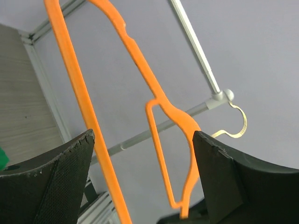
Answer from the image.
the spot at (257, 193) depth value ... 0.066 metres.
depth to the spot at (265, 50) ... 0.544 metres.
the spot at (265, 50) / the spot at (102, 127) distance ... 0.622 metres.
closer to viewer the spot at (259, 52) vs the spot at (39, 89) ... The spot at (259, 52).
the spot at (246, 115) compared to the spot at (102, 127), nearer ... The spot at (246, 115).
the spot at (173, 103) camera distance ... 0.642 metres.
